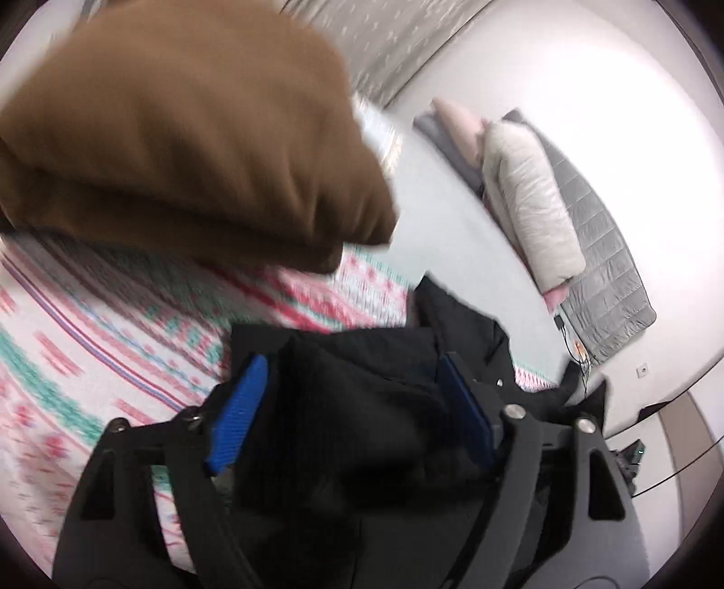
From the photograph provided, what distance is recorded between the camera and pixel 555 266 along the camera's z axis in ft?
3.523

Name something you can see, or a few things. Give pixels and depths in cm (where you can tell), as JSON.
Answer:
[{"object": "folded brown garment", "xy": [190, 136], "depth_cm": 7.8}, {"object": "black garment", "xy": [362, 408]}, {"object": "grey quilt", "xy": [607, 272]}]

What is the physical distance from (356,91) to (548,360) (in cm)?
231.3

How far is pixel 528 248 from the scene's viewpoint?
114.5 centimetres

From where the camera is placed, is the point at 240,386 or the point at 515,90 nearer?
the point at 240,386

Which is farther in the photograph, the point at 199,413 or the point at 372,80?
the point at 372,80

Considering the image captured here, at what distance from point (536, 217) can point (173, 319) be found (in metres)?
1.400

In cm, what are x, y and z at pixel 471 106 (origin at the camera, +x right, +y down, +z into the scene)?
(96.3, -154.3, 178.0)

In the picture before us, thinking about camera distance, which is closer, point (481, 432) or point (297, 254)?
point (481, 432)

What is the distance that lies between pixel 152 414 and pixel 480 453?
175mm

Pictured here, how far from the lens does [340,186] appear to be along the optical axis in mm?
122

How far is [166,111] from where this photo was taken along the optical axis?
2.66 inches

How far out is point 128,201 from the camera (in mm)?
89

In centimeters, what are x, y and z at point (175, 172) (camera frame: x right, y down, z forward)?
(-7.1, -4.7, 8.6)

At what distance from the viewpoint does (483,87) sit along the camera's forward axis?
1.666 meters

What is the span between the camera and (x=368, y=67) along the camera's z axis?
1.700m

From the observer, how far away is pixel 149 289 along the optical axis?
148 mm

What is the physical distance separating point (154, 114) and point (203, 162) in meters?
0.030
